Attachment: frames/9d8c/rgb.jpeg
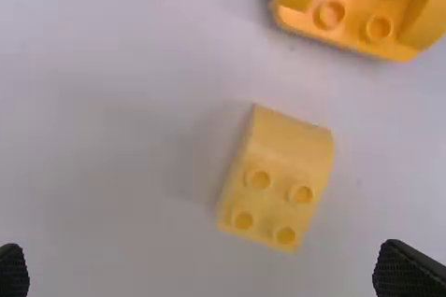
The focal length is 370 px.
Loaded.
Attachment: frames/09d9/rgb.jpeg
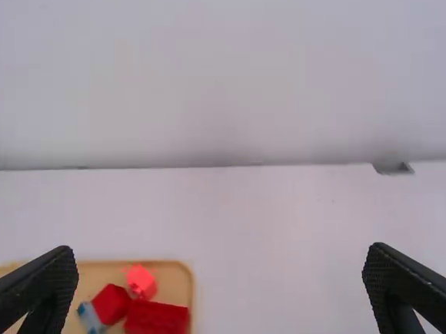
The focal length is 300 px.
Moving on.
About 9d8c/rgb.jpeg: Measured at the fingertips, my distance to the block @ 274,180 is 52 mm.
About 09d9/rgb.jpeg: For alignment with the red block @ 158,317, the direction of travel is left.
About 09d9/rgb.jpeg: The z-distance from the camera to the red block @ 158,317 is 320 mm.
